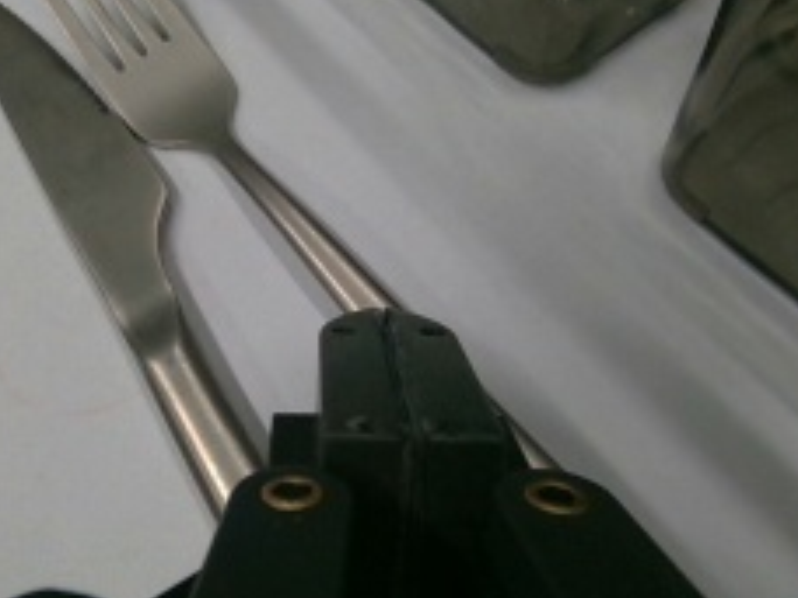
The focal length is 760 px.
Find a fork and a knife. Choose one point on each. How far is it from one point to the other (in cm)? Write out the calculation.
Fork: at (152, 68), depth ≈ 16.0 cm
Knife: at (96, 166), depth ≈ 15.1 cm
Gap in the image plane ≈ 2.4 cm
Depth gap = 16.0 − 15.1 = 0.9 cm
Straight-line distance = √(gap in the image plane² + depth gap²) = √(2.4² + 0.9²) = 2.6 cm
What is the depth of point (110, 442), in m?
0.128
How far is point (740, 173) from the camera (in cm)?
11.4
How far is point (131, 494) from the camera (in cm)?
12.4
